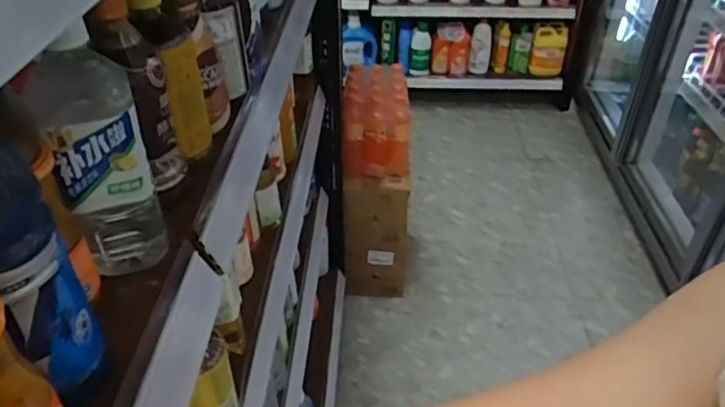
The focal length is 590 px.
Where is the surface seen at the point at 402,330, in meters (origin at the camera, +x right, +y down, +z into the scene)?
(0.129, 0.406, 1.880)

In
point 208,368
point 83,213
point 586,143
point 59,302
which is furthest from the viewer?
point 586,143

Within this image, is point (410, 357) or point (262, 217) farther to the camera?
point (410, 357)

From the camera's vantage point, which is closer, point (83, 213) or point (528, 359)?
point (83, 213)

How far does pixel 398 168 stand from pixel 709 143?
101.6 cm

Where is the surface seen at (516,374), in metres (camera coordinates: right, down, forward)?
(0.464, 0.513, 1.765)

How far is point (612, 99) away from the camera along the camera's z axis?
2635mm

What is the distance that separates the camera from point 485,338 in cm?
184.4

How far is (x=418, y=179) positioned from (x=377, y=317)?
81.2 cm

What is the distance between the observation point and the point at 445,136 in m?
2.824

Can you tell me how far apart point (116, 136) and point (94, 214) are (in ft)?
0.211

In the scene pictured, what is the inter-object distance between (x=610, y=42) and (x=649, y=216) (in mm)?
720

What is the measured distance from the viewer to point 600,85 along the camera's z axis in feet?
8.422

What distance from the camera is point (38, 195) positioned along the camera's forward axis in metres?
0.313

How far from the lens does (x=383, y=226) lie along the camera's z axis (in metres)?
1.814

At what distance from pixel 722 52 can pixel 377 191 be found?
119.9 cm

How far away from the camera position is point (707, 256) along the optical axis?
1.658m

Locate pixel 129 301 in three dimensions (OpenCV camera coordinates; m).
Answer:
(-0.181, 0.076, 0.454)

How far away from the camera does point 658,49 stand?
2.120 meters

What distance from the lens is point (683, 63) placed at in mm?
2192

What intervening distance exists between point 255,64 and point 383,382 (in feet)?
4.113

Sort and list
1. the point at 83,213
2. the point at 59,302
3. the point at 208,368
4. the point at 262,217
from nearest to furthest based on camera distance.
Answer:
the point at 59,302
the point at 83,213
the point at 208,368
the point at 262,217

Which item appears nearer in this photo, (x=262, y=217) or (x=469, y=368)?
(x=262, y=217)
